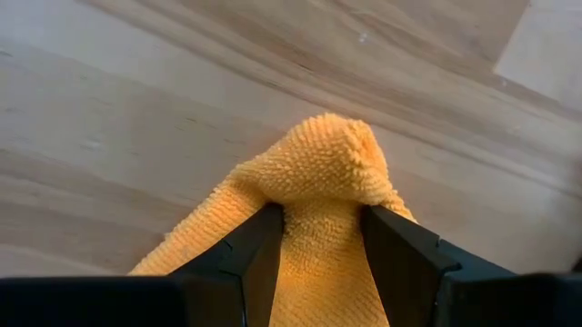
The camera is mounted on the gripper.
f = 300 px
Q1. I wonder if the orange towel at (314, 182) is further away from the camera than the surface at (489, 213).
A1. nope

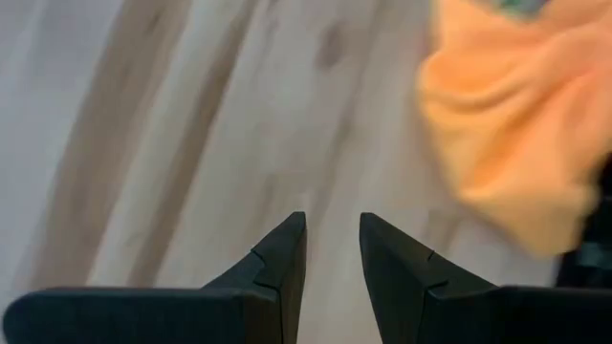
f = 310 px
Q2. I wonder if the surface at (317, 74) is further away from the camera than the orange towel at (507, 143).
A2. yep

